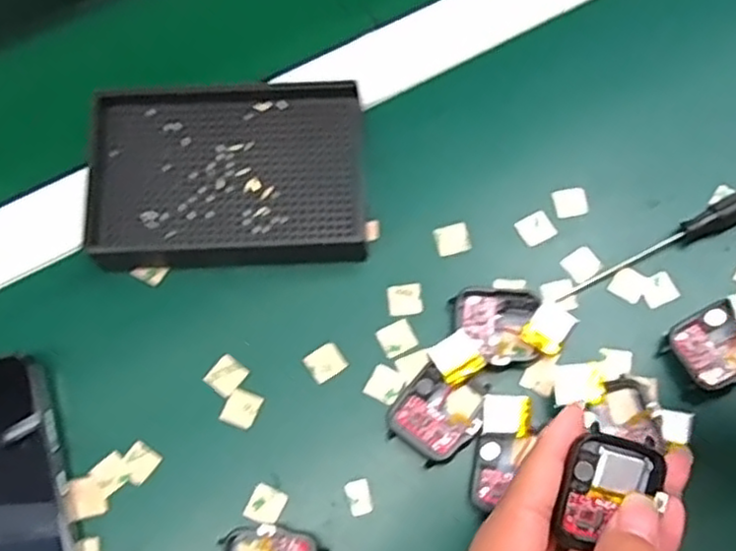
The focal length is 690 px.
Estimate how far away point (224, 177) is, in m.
0.343
